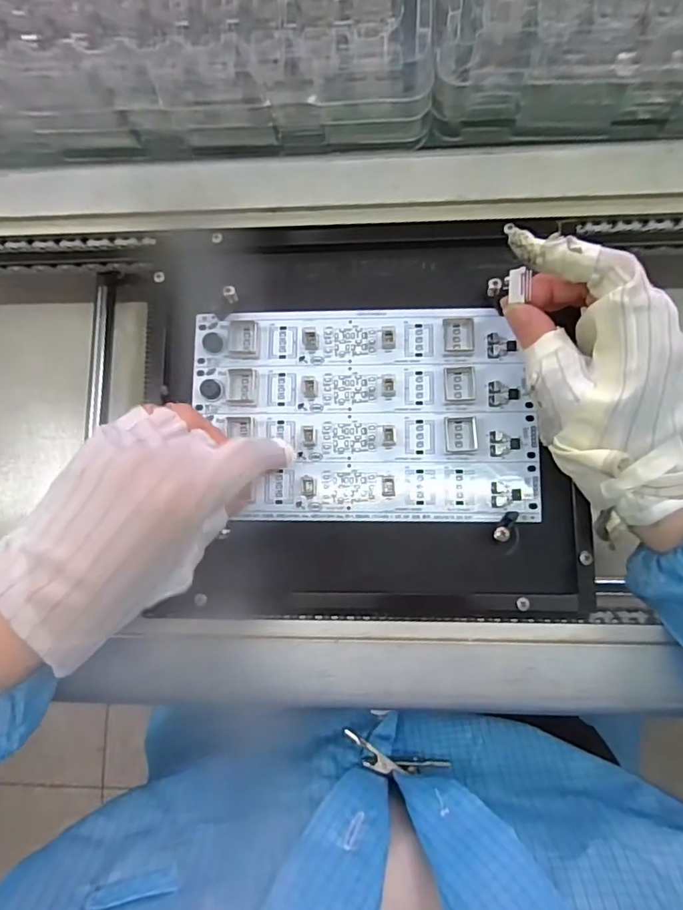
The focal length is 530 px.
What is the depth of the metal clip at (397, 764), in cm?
30.9
